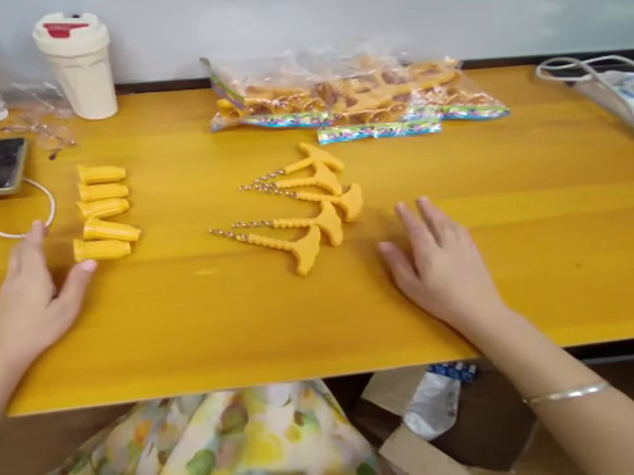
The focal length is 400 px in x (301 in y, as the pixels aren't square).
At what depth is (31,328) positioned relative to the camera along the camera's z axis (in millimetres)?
267

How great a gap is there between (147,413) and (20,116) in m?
0.588

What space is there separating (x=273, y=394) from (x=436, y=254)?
0.259 m

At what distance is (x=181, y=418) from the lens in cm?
41.9

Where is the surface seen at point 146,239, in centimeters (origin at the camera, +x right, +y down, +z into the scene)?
(-17.9, 0.3, 39.9)

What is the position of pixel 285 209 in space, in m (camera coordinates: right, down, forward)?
(-0.038, -0.040, 0.461)

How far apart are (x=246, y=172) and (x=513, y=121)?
1.315ft

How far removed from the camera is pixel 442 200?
52.0 centimetres

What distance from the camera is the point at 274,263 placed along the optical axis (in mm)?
406

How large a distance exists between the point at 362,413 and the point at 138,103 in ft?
3.198

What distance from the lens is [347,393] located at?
3.194 ft

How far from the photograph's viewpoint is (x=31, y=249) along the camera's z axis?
298mm

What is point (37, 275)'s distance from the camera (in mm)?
287

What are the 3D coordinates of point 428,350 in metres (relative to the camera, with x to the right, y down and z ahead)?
(0.094, 0.134, 0.395)

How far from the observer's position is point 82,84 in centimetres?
47.5

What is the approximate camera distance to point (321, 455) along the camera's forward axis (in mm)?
427
